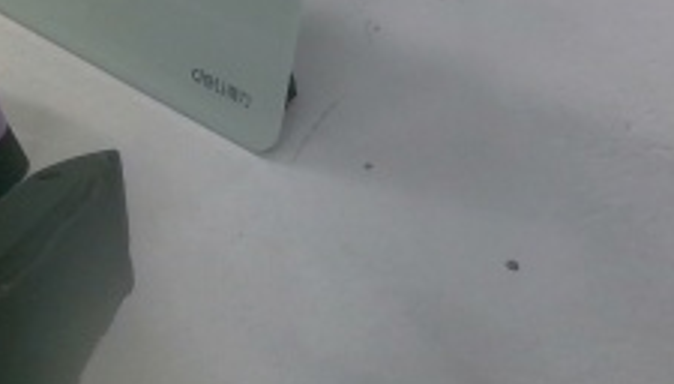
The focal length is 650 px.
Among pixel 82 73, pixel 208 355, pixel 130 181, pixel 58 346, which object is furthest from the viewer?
pixel 82 73

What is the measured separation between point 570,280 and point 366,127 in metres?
0.069

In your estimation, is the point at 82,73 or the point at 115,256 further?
the point at 82,73

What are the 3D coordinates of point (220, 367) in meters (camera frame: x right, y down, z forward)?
(-0.024, 0.036, 0.140)

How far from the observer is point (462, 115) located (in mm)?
188

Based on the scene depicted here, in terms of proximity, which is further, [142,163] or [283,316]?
[142,163]

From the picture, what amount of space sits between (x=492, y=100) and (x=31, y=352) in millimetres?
154

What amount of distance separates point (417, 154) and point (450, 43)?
5.3 centimetres

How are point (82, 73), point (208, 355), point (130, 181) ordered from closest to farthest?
1. point (208, 355)
2. point (130, 181)
3. point (82, 73)

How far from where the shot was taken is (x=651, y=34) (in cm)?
21.3

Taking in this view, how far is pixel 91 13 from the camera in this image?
0.655ft

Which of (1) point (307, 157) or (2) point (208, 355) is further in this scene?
(1) point (307, 157)

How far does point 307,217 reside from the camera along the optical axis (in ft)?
0.541

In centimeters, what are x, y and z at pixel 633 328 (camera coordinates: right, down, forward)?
(6.5, 2.9, 14.2)

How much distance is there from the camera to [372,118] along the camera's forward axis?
0.189 meters

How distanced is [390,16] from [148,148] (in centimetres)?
9.5

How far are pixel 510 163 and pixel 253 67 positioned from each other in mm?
74

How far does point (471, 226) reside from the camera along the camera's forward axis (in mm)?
162

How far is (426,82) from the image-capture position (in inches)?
7.81

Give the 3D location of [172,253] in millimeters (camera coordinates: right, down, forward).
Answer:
(-39, 14, 159)

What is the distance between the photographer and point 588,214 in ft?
0.536

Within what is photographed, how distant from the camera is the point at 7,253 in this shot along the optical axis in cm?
6.5
